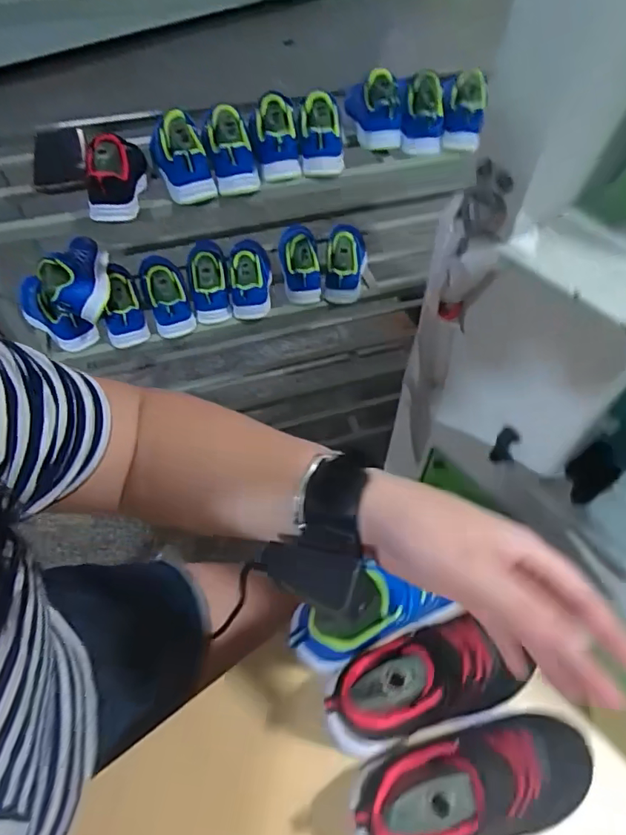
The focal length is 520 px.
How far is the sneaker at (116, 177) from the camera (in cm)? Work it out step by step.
Edge pixels: (115, 134), (115, 223)
True span across the line of sight ≈ 12.0 cm
Span in pixels = 223 − 134 = 89 px
Depth = focal length × true span ÷ span in pixels = 520 × 12.0 ÷ 89 = 70.1 cm
